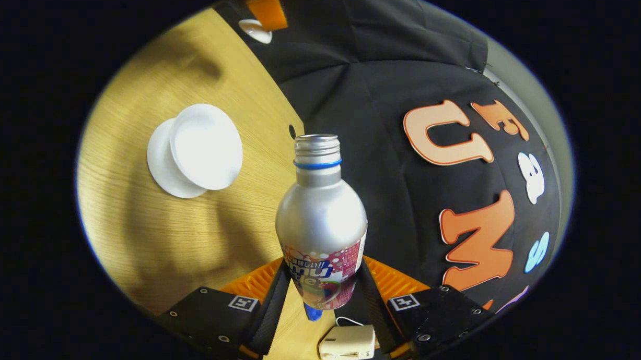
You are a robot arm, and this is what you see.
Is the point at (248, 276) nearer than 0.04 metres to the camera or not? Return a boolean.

false

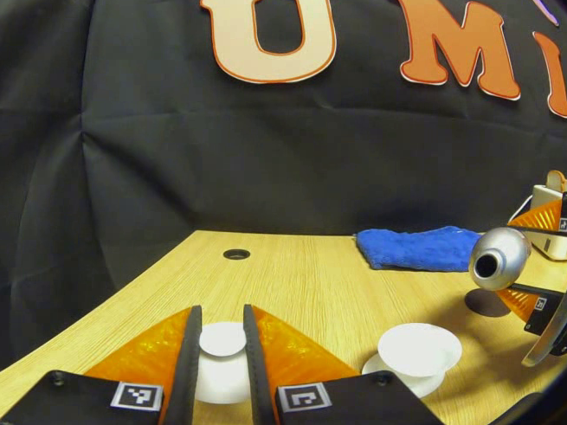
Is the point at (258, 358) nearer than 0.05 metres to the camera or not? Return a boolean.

false

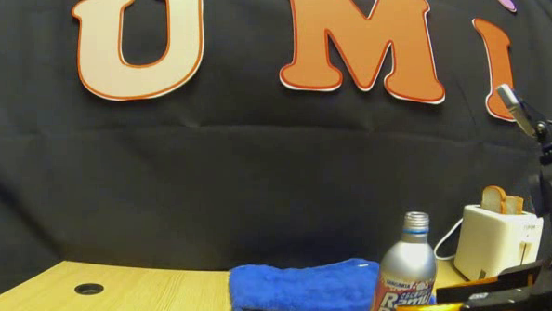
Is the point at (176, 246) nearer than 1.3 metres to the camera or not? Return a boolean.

true

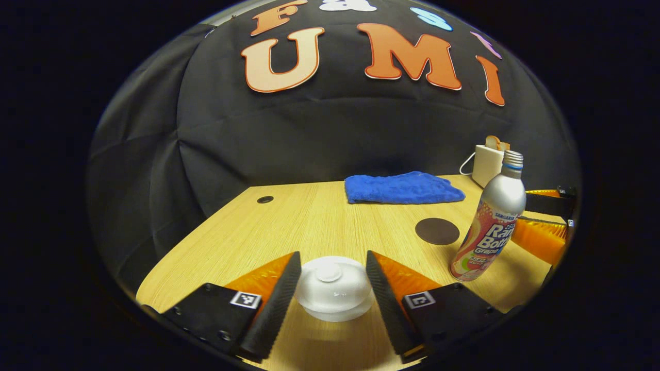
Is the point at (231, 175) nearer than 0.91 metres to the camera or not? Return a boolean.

true

